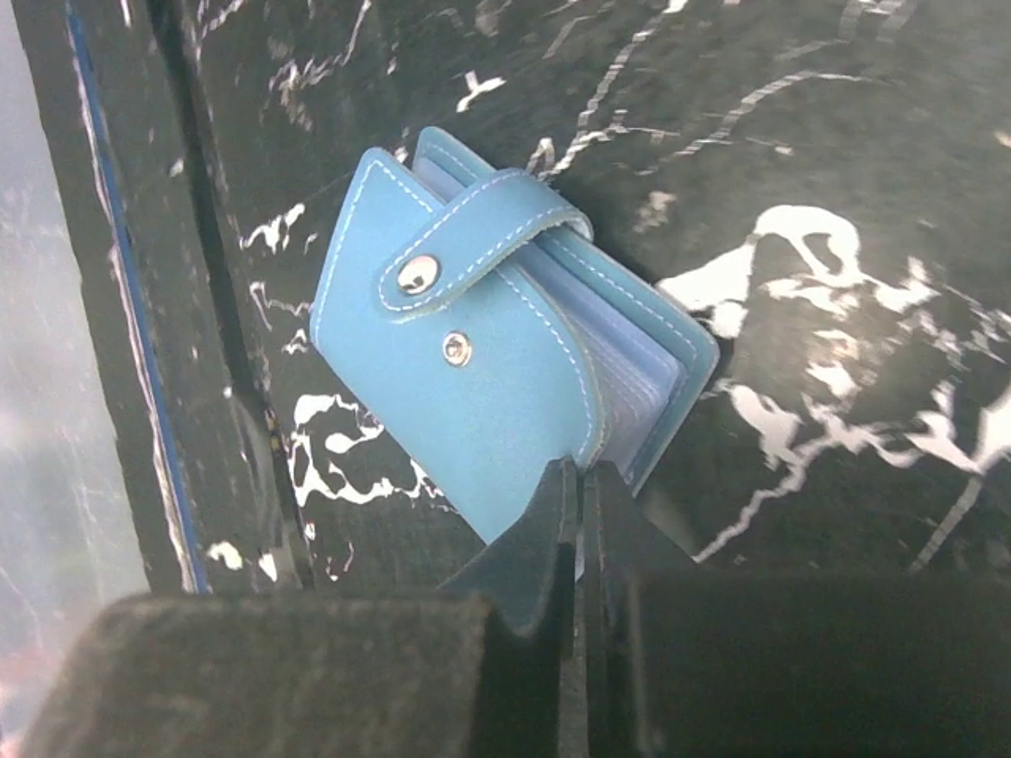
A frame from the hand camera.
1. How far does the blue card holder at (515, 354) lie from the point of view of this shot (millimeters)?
Around 151 millimeters
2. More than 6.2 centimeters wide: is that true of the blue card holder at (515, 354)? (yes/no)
Yes
